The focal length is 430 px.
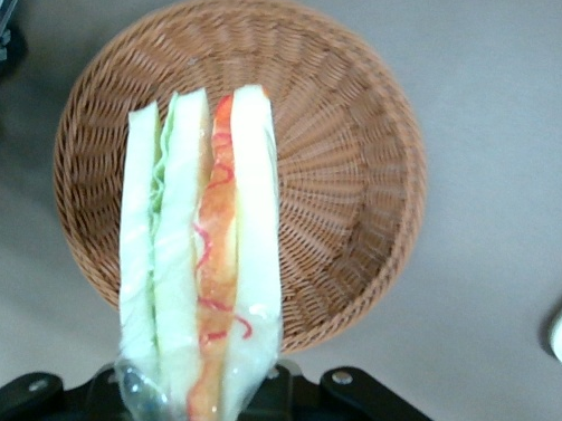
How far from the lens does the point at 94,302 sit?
431mm

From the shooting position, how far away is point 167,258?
0.402 feet

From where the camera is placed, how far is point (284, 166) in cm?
37.1

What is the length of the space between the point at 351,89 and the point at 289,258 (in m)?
0.157

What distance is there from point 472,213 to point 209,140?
1.060 ft

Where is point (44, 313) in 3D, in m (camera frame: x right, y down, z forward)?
(-0.242, 0.105, 0.435)

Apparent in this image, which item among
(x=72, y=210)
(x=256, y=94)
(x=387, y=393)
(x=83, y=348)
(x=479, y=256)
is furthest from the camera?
(x=83, y=348)

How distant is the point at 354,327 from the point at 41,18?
403 mm

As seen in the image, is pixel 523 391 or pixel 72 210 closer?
pixel 72 210

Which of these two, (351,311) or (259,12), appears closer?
(259,12)

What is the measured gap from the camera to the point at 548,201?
0.398 metres

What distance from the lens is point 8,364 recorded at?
0.452 metres

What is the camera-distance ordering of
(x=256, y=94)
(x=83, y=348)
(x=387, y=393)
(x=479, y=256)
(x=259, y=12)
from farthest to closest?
(x=83, y=348), (x=479, y=256), (x=259, y=12), (x=256, y=94), (x=387, y=393)

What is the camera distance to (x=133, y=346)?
113mm

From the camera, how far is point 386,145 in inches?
13.59

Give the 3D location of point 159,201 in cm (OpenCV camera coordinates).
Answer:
(-3.8, -0.3, 13.5)

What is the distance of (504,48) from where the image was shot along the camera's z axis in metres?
0.361

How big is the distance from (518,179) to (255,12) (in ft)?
0.891

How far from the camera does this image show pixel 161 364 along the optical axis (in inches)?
4.28

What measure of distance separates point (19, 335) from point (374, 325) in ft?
1.197

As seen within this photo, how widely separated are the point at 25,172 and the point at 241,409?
381 millimetres

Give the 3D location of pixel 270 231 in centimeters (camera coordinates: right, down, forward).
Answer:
(-0.3, 0.6, 12.9)

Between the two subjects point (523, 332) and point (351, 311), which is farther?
point (523, 332)
